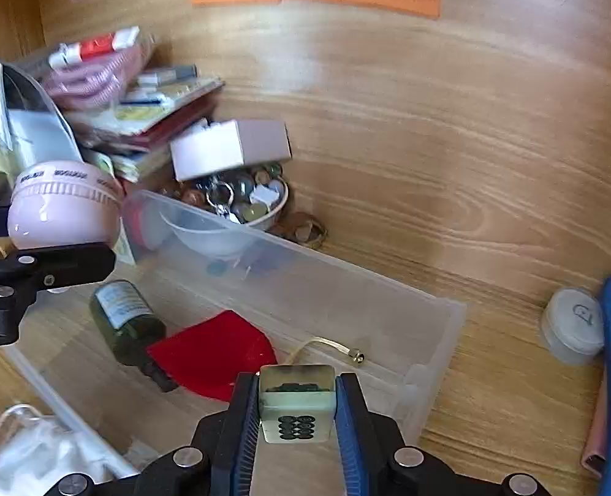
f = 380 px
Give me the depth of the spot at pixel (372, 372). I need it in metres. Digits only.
0.240

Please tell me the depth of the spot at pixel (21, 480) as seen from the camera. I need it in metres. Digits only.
0.121

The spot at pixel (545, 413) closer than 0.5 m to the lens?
Yes.

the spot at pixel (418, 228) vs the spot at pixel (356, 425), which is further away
spot at pixel (418, 228)

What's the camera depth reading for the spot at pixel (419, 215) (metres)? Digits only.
0.312

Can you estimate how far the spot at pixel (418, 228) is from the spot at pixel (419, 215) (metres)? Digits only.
0.012

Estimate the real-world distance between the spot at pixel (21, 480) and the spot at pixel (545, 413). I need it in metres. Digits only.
0.329

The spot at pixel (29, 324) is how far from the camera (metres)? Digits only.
0.265

